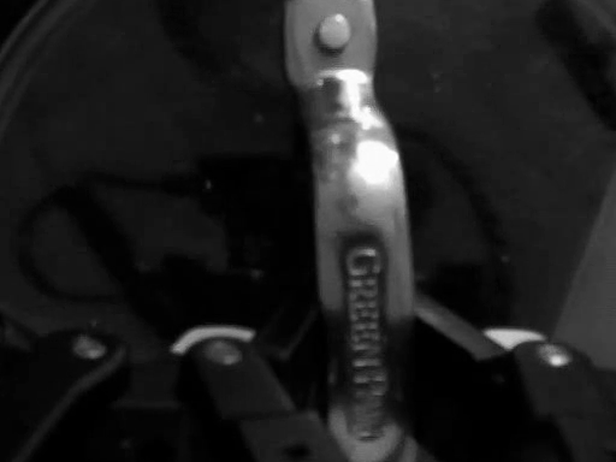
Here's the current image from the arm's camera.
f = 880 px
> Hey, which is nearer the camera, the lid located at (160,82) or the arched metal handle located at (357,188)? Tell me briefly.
Closer: the arched metal handle
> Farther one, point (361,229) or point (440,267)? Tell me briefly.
That's point (440,267).
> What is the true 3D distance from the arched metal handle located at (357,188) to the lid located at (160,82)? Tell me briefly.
Somewhere around 2.5 inches.
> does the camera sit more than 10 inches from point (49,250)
No.
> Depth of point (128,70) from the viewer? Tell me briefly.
Roughly 7.3 inches from the viewpoint.
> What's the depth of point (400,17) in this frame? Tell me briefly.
Point (400,17) sits about 7.4 inches away.
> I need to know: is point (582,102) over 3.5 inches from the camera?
Yes.
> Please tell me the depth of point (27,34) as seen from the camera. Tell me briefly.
7.1 inches from the camera.
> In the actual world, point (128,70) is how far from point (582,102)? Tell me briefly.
Estimated: 3.8 inches.
